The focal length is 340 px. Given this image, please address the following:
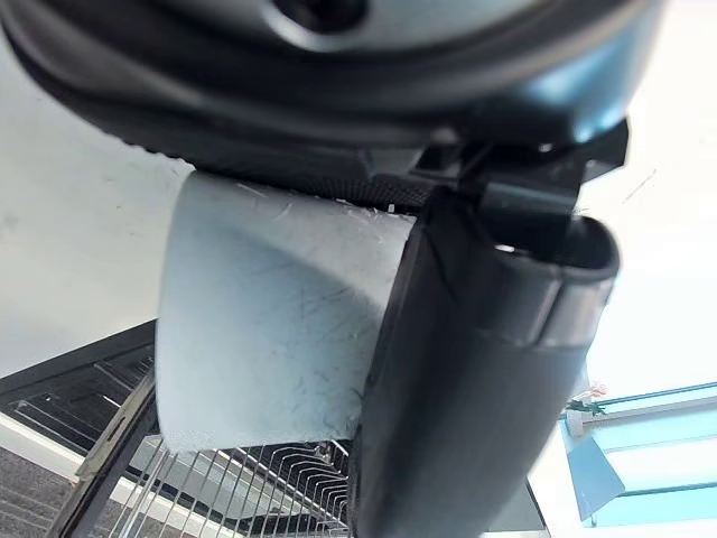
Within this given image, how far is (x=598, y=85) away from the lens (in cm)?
4.5

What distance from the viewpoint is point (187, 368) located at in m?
0.078

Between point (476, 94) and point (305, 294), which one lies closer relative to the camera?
point (476, 94)

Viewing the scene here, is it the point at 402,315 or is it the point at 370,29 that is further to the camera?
the point at 402,315

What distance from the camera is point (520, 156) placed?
0.053 metres

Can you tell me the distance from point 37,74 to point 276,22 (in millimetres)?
36

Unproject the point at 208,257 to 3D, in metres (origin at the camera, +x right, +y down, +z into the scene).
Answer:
(-0.037, -0.006, 0.076)

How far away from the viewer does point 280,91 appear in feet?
0.144

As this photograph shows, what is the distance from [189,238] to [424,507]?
0.240 feet

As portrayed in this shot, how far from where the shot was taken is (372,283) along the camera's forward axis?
82 mm

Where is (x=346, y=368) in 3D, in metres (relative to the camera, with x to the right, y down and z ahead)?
(-0.007, 0.021, 0.082)

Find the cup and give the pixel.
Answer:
(270, 325)

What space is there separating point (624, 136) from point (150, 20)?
6.9 centimetres

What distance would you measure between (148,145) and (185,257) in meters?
0.025

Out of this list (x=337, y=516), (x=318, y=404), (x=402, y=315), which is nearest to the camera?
(x=402, y=315)

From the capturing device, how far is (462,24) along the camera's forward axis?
3.9cm

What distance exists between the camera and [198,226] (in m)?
0.075

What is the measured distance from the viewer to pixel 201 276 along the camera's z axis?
76mm
